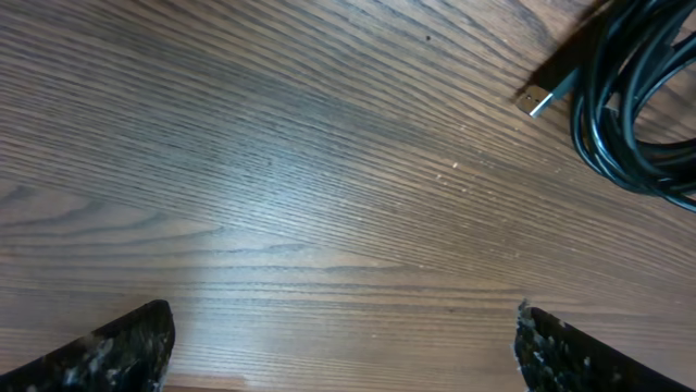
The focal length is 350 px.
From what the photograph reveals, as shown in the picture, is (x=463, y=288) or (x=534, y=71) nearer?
(x=534, y=71)

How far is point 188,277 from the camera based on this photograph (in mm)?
220

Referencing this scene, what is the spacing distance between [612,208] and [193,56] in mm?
262

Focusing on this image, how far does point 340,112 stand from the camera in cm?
16.8

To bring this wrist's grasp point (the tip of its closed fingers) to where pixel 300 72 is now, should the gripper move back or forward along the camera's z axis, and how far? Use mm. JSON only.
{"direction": "forward", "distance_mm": 60}

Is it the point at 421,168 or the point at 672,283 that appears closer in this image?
the point at 421,168

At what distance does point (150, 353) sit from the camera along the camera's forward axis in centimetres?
8.4

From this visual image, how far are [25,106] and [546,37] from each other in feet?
0.754

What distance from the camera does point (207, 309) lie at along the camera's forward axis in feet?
0.790

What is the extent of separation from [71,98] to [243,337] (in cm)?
19.1

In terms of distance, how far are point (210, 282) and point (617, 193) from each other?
26.5 centimetres

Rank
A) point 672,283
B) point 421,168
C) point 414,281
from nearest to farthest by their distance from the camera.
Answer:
point 421,168 → point 414,281 → point 672,283

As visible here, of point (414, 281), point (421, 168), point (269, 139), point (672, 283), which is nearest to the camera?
point (269, 139)

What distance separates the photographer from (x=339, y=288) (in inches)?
9.60

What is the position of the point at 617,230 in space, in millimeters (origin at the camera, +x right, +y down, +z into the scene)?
(187, 23, 244)

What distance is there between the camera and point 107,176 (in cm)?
17.3

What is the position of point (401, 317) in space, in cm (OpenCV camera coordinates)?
(4.1, 9.3, 27.4)

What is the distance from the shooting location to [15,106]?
14.8 centimetres

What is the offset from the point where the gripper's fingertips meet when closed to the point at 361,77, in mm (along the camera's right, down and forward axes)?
(7, -87, 64)

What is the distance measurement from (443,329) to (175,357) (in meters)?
0.213

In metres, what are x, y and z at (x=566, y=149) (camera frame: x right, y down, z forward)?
(0.122, -0.027, 0.198)

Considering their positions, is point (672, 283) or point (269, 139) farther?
point (672, 283)

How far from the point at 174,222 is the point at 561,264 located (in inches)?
10.40

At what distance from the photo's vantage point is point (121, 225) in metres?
0.191

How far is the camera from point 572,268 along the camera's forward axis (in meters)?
0.265

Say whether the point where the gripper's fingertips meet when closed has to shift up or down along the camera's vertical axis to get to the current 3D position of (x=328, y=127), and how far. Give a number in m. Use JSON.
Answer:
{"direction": "up", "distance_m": 0.067}

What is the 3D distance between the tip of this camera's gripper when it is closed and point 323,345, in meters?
0.209
